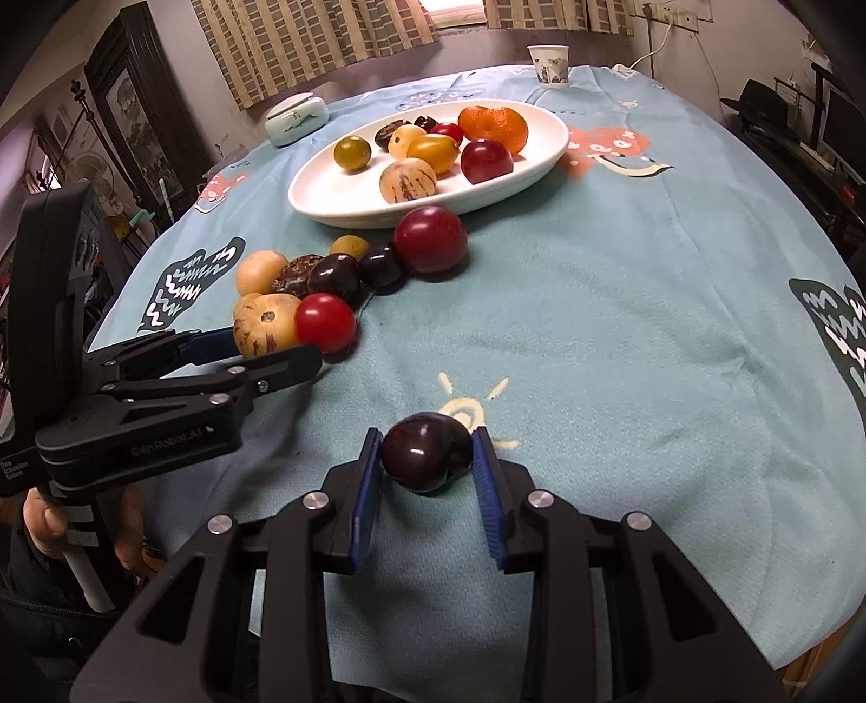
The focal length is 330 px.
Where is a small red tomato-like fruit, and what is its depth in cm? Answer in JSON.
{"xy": [326, 323], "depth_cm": 15.7}
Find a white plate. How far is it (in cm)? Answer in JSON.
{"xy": [326, 193], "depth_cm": 28.3}
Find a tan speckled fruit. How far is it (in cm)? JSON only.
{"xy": [410, 179], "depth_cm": 20.6}
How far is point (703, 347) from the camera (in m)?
0.12
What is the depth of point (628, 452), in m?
0.10
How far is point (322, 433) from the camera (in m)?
0.15
